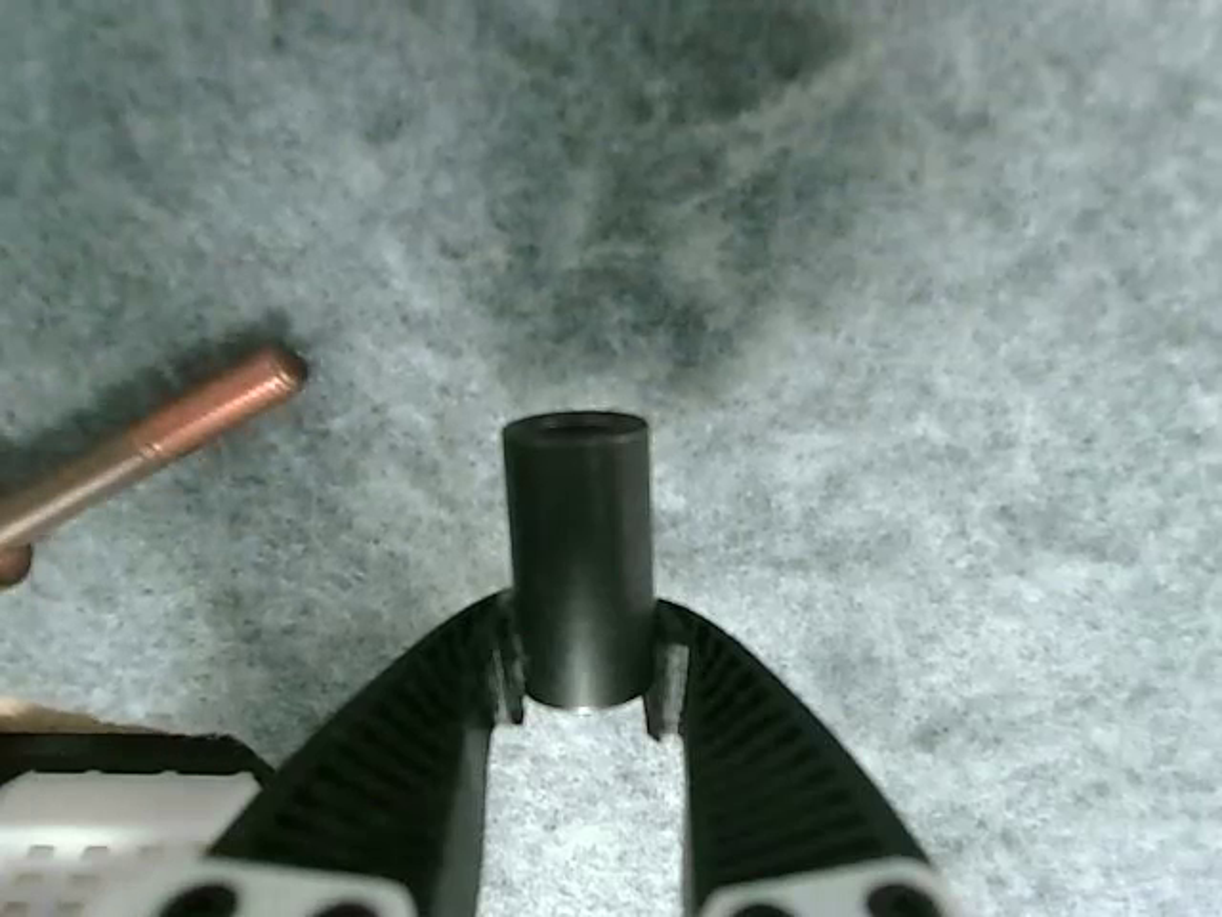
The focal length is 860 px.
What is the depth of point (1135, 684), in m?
0.173
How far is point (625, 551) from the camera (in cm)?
11.1
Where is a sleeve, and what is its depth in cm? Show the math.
Location: (577, 547)
Opposite edges: (573, 411), (592, 707)
Size in pixels = sqrt((592 - 573)^2 + (707 - 411)^2) = 297 px
Actual size: about 4.0 cm
Depth = focal length * actual size / size in pixels = 860 * 4.0 / 297 = 11.6 cm
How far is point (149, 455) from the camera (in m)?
0.141
